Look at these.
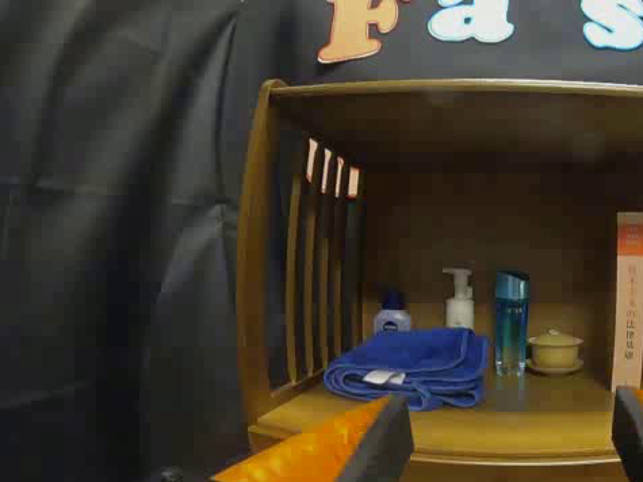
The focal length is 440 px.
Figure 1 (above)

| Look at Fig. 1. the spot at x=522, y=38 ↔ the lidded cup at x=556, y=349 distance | 42.7 inches |
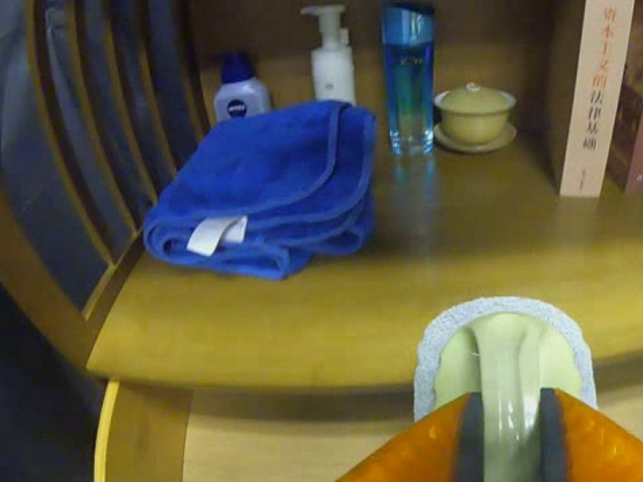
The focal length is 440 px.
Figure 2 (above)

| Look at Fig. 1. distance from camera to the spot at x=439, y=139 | 24.3 inches |
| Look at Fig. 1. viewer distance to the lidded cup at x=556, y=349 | 24.4 inches |
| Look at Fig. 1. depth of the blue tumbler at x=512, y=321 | 26.7 inches |
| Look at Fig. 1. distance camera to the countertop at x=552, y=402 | 19.8 inches |
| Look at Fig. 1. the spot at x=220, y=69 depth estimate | 58.7 inches |
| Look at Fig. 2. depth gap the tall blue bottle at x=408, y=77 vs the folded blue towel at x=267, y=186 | 3.3 inches |
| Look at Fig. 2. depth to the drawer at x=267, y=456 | 14.6 inches |
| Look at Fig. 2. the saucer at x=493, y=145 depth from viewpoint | 18.8 inches |
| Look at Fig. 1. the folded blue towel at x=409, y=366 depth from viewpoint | 22.1 inches |
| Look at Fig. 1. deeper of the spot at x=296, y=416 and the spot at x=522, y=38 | the spot at x=522, y=38 |
